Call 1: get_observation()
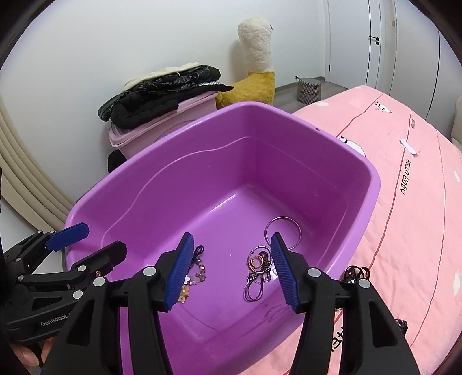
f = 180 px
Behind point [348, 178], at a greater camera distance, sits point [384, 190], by 13.5 cm.
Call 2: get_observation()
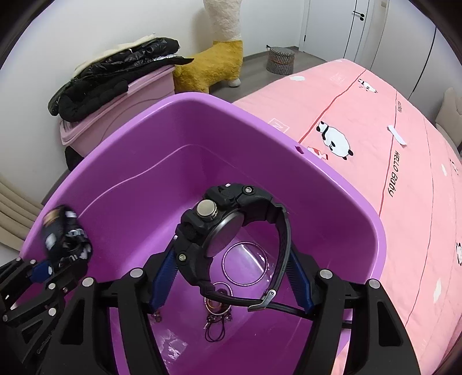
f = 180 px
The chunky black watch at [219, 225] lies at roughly 8.8 cm from the camera.
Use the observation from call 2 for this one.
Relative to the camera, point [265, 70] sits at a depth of 143.0 cm.
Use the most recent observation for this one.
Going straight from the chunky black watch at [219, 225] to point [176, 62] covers 94.9 cm.
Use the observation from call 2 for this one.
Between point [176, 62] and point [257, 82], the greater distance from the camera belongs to point [257, 82].
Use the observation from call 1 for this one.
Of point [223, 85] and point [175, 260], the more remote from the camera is point [223, 85].
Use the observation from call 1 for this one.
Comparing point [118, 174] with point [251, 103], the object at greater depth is point [251, 103].
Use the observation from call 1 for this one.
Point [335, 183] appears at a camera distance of 22.6 cm.
